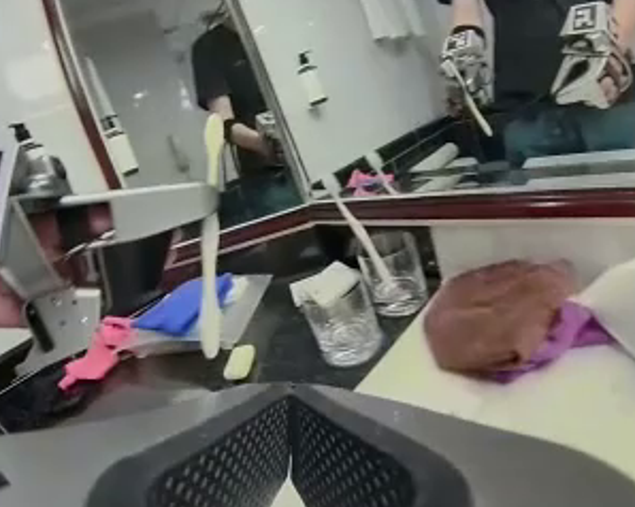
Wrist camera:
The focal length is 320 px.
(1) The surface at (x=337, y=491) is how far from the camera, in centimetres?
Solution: 8.0 centimetres
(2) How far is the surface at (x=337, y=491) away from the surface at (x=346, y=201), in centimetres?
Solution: 45.1 centimetres
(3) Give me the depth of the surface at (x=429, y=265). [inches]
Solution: 17.8 inches
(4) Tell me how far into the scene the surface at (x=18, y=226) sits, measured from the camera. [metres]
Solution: 0.133 metres
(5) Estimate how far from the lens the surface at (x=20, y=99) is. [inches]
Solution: 17.2 inches
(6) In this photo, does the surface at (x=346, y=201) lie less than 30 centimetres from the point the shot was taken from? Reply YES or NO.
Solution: NO
